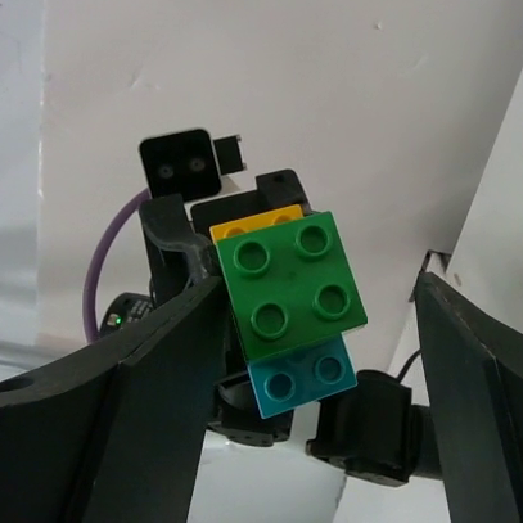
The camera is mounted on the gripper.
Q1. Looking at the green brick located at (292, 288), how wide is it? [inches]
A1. ~1.2 in.

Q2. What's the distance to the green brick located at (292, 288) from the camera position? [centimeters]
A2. ~13.4 cm.

